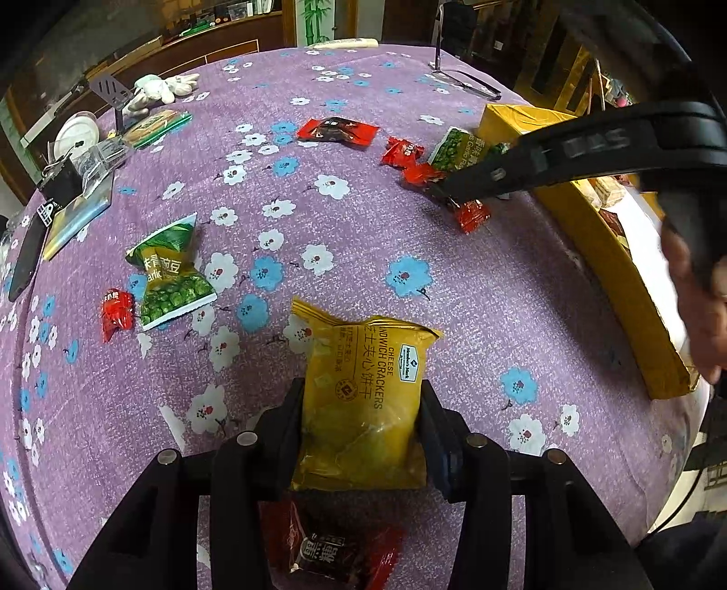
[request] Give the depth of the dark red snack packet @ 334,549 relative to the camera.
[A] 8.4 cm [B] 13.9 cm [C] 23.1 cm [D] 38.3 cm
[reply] A
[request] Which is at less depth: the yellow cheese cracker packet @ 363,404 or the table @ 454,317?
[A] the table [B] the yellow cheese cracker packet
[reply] B
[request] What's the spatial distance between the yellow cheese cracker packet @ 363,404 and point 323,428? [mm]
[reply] 17 mm
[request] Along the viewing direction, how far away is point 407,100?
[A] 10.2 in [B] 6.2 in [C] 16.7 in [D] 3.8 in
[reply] A
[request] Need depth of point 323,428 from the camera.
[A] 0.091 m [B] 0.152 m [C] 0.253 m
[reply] A
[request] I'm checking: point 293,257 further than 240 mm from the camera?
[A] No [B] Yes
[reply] A
